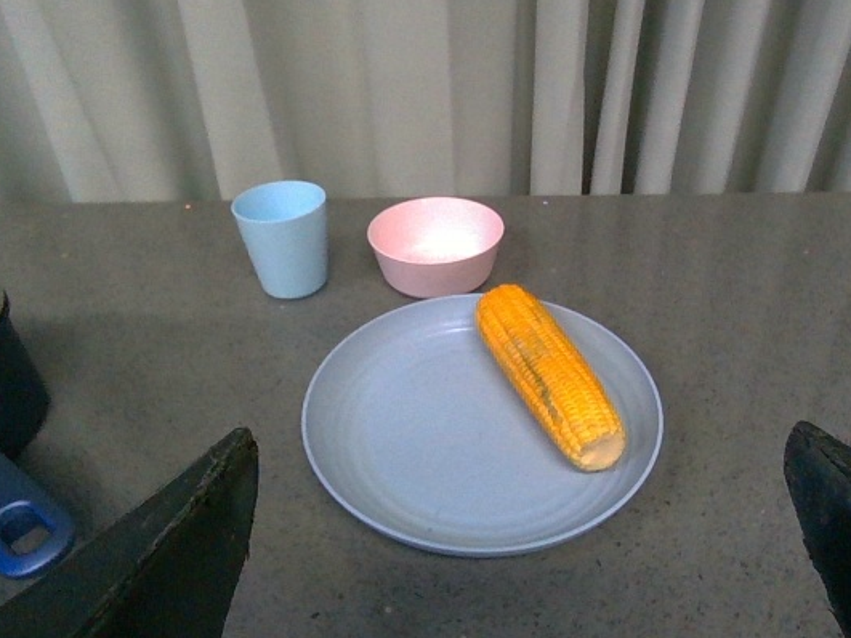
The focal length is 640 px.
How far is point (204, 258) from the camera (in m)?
0.61
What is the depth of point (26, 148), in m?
0.73
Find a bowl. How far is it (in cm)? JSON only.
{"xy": [436, 244], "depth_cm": 60.8}
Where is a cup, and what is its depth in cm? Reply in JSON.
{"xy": [282, 226], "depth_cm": 50.1}
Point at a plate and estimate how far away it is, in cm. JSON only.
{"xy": [422, 440], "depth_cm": 41.0}
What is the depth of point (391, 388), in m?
0.45
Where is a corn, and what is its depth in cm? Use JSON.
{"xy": [528, 343], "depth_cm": 42.0}
